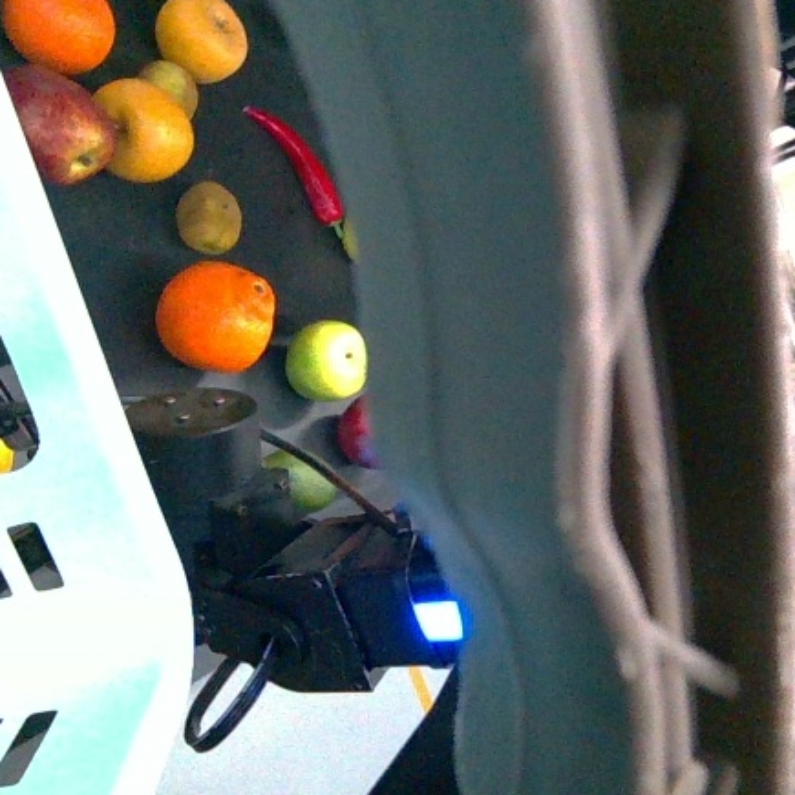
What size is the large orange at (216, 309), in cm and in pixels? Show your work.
Real size: about 8.6 cm
Edges: (202, 367), (228, 264)
Size in the image = sqrt((228 - 202)^2 + (367 - 264)^2) = 106 px
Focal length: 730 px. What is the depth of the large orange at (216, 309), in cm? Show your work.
Distance from the camera = focal length * real size / size in the image = 730 * 8.6 / 106 = 59.2 cm
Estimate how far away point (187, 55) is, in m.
0.667
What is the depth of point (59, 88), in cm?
51.2
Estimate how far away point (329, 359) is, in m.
0.694
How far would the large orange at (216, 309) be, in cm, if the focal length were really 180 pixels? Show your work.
Distance from the camera = focal length * real size / size in the image = 180 * 8.6 / 106 = 14.6 cm
